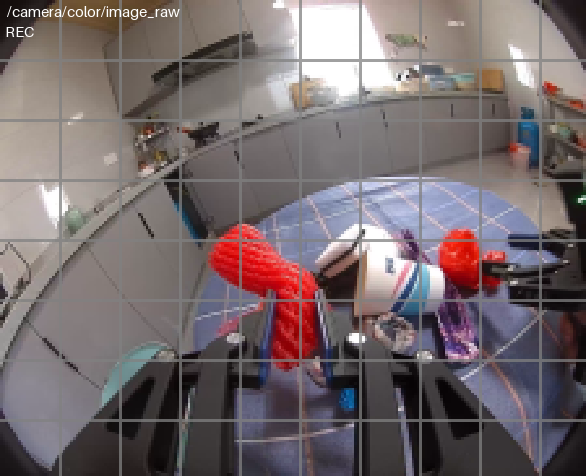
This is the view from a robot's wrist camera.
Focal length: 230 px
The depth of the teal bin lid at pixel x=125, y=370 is 27.7cm.
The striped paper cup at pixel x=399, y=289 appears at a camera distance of 19.0cm.
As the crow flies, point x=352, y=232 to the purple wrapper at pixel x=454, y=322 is 15.8cm.
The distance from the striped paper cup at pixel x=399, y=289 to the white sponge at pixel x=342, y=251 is 7.7cm.
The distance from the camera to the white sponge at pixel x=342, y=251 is 24.3cm.
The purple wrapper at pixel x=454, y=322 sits 17.8cm from the camera.
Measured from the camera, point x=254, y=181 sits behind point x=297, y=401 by 161.0cm.
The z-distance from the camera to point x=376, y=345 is 7.0cm.
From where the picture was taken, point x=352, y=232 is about 25.8cm away.
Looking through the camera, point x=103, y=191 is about 123.5cm away.
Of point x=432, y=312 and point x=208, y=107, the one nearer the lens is point x=432, y=312.
